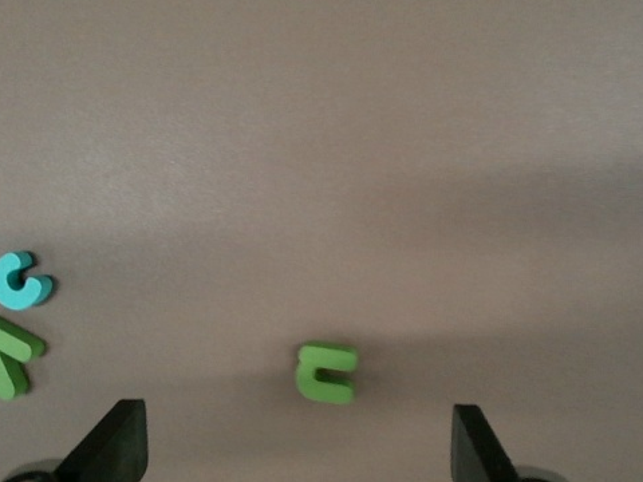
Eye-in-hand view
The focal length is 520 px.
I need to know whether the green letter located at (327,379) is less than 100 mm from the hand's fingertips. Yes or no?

yes

